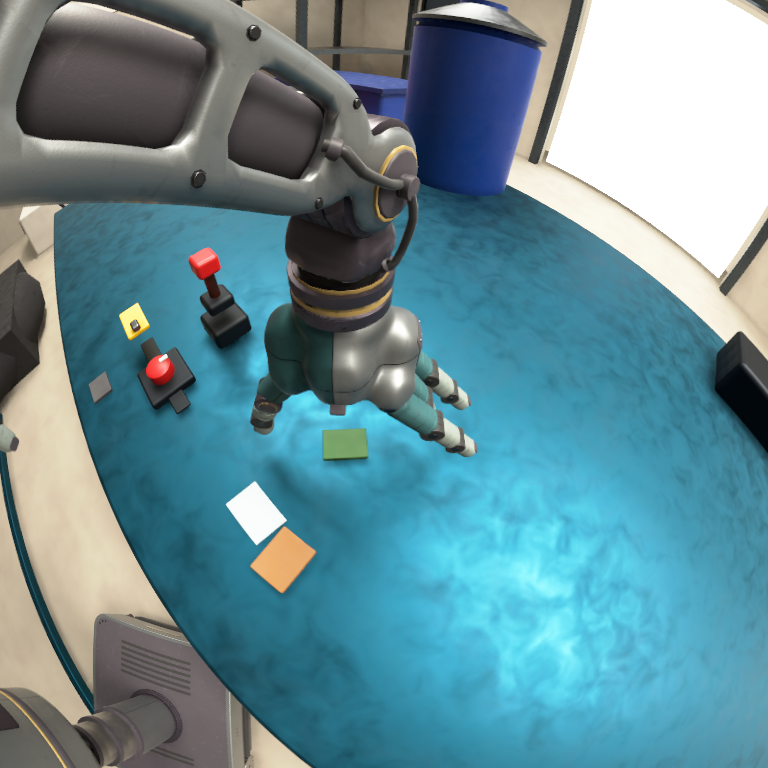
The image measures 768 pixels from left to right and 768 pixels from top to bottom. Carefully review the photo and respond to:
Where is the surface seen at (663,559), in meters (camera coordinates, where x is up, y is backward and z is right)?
(-0.329, -0.438, 0.524)

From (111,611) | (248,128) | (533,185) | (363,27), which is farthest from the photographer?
(363,27)

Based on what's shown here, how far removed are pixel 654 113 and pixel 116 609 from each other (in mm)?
6260

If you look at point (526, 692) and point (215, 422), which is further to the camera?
point (215, 422)

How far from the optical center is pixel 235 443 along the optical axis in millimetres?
522

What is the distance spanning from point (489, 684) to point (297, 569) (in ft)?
1.07

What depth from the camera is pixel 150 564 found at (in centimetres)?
39.4

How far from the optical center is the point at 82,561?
0.98 metres

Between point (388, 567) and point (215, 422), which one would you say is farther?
point (215, 422)

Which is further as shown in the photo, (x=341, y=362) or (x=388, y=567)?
(x=388, y=567)

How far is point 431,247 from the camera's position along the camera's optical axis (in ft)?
2.81

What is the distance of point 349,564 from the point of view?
0.44 metres

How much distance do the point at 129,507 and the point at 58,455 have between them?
1.53 metres

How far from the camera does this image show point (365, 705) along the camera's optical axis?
0.32 metres

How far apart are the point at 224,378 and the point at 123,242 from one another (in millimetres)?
756

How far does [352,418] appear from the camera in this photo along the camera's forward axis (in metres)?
0.57

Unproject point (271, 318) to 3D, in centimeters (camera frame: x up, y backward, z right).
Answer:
(6.0, -30.1, -10.3)

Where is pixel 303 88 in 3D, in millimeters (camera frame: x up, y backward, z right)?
(108, -92, -30)

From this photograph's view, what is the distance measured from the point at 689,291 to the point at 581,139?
250.4 cm

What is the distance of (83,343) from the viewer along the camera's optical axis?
60.7cm

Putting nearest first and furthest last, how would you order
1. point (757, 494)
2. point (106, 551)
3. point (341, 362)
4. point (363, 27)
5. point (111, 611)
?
point (341, 362) → point (757, 494) → point (111, 611) → point (106, 551) → point (363, 27)

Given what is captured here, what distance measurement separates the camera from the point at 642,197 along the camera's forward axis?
125.66 inches

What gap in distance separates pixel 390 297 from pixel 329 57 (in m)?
6.72
